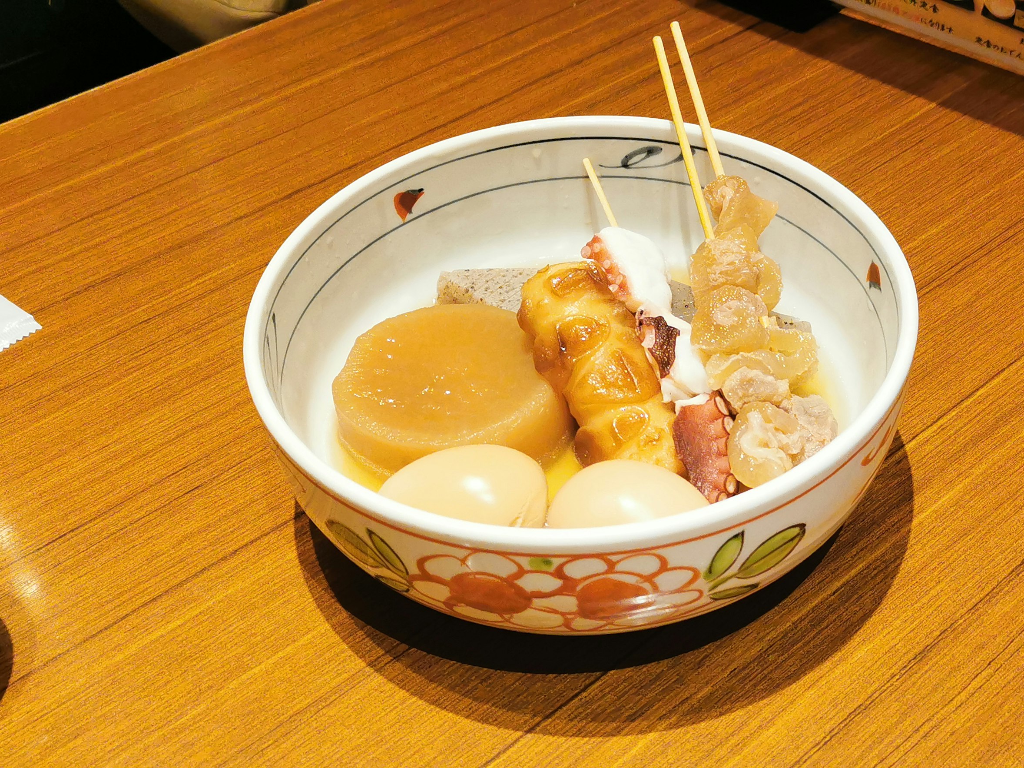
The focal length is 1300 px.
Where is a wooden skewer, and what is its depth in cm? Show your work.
Pixel: (682, 136)
Endpoints: (656, 37), (709, 237)
Apparent size = sqrt((709 - 656)**2 + (237 - 37)**2) = 207 px
Actual size ~ 6.9 cm
Distance = focal length * actual size / apparent size = 1300 * 6.9 / 207 = 43.3 cm
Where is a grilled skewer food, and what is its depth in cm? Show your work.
Pixel: (599, 366)
Endpoints: (544, 267), (677, 473)
Apparent size = sqrt((677 - 544)**2 + (473 - 267)**2) = 245 px
Actual size ~ 7.5 cm
Distance = focal length * actual size / apparent size = 1300 * 7.5 / 245 = 39.8 cm
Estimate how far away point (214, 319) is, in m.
0.486
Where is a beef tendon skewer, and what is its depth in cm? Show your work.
Pixel: (744, 338)
Endpoints: (677, 24), (764, 481)
Apparent size = sqrt((764 - 677)**2 + (481 - 24)**2) = 465 px
Actual size ~ 14.2 cm
Distance = focal length * actual size / apparent size = 1300 * 14.2 / 465 = 39.7 cm
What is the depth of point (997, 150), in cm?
53.9
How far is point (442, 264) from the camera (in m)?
0.469
